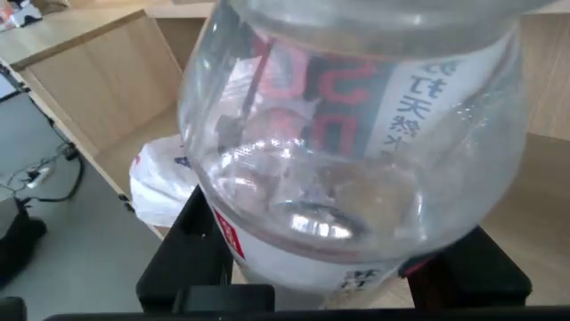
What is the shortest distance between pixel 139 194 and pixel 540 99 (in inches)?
24.33

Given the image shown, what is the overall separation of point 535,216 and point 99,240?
1.828 m

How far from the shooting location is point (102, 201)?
183.7 cm

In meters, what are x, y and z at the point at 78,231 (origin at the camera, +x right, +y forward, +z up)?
(-1.169, 1.677, -0.414)

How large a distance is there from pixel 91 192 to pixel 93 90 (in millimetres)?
1487

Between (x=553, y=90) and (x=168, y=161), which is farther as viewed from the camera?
(x=168, y=161)

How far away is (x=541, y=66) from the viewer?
1.237 feet

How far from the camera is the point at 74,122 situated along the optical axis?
737mm

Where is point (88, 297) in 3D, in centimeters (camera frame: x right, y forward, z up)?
(-89.3, 134.6, -63.7)

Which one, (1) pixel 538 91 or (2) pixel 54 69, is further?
(2) pixel 54 69

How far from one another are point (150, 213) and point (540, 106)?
606mm

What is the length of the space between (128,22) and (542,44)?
833 mm

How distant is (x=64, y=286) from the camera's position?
1403mm

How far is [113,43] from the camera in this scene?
0.733 metres

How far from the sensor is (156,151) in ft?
1.772

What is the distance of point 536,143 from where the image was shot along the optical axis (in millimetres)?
434

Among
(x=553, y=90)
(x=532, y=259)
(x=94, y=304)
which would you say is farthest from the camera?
(x=94, y=304)

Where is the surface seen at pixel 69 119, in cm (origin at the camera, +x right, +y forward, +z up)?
(-53.0, 72.9, 10.1)

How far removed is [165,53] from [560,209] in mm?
890

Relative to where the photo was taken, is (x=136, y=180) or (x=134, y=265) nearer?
(x=136, y=180)

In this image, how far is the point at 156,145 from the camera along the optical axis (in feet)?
1.851

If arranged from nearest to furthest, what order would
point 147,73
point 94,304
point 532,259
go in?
1. point 532,259
2. point 147,73
3. point 94,304

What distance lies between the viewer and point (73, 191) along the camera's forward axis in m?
1.974
